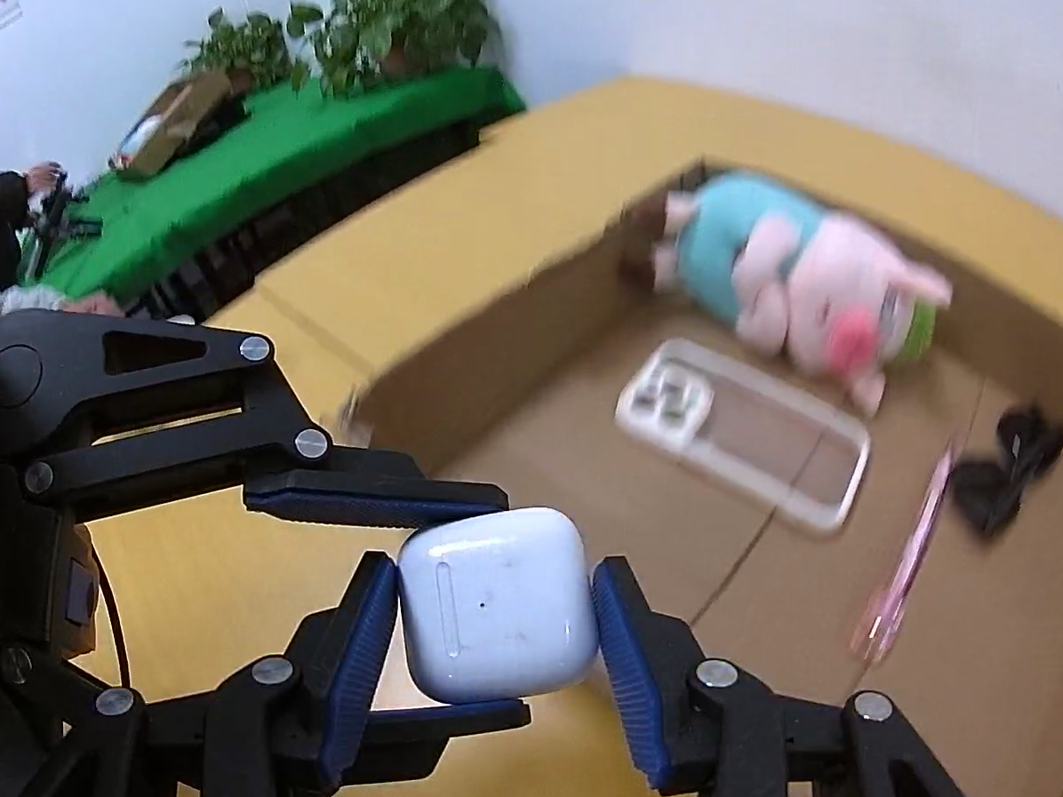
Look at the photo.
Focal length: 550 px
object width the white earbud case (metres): 0.040
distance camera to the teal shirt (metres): 0.300
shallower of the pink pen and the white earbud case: white earbud case
